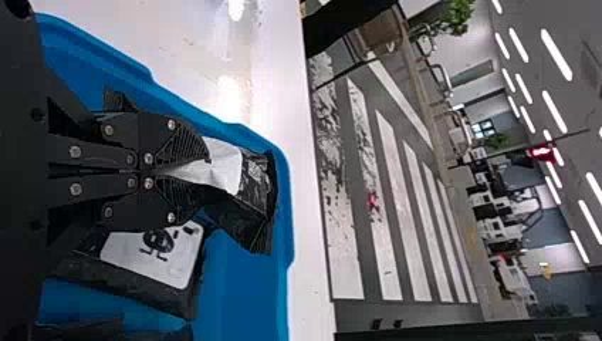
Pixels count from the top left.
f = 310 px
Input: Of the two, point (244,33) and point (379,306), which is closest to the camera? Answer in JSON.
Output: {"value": "point (244,33)"}
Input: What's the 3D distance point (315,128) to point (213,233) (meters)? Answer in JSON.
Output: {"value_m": 2.02}
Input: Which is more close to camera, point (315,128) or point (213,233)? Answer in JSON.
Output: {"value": "point (213,233)"}
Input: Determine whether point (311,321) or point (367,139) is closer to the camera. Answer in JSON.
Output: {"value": "point (311,321)"}
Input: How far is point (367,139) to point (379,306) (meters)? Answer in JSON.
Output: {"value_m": 1.60}
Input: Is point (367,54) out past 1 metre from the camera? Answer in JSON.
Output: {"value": true}
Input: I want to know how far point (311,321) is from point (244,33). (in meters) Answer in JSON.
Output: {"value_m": 0.44}
